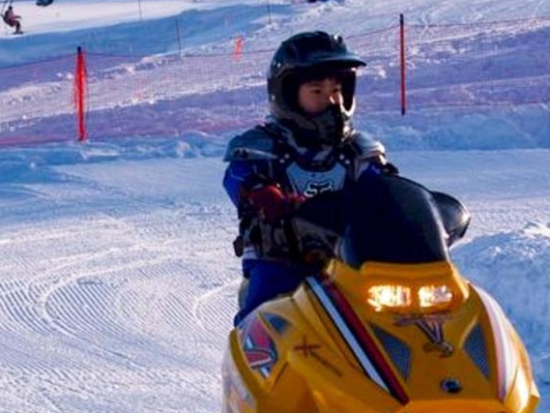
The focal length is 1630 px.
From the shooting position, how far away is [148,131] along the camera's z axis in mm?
26134

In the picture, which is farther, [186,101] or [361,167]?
[186,101]

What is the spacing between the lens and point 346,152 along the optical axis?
7274 mm

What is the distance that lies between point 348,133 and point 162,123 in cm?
1983

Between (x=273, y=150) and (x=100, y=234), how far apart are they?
850cm

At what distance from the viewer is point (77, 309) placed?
12.0 meters

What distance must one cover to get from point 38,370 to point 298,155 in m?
3.37

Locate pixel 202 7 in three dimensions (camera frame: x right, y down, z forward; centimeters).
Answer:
(-247, -680, 5611)

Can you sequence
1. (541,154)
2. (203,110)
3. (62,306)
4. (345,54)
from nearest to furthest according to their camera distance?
(345,54) → (62,306) → (541,154) → (203,110)

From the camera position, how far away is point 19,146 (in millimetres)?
23412

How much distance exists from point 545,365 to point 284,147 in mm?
3275

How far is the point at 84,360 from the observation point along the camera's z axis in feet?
33.8

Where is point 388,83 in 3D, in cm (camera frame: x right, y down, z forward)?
(213, -231, 3070)

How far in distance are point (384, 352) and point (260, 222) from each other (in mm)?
1209

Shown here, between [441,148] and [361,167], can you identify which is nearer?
[361,167]

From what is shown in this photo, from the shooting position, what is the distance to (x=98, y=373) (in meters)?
9.91

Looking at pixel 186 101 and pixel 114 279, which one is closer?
pixel 114 279

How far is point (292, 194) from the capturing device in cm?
688

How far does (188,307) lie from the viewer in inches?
481

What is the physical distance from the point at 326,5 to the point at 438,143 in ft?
88.2

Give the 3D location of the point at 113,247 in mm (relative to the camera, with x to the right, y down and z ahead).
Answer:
(-1454, 367, 14728)

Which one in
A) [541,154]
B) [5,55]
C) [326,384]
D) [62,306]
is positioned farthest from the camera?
[5,55]

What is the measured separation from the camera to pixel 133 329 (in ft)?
37.4
